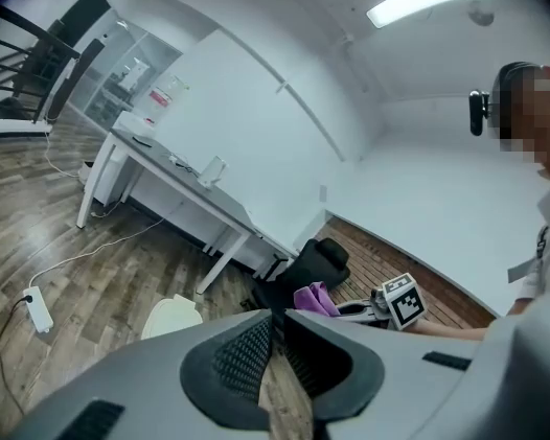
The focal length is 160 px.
Which is at a greater distance from the camera, point (216, 110) or point (330, 224)?
a) point (216, 110) b) point (330, 224)

b) point (330, 224)

Using depth, how far is point (384, 106) from point (300, 180)?
a) 3.7ft b) 1.5ft c) 5.6ft d) 2.4ft

c) 5.6ft

What depth does the camera see point (276, 161) at?
a) 5.9ft b) 2.9ft c) 12.0ft d) 24.4ft

a) 5.9ft

How far into the scene is point (300, 180), counting from the camera?
a) 6.4ft b) 3.5ft

a) 6.4ft

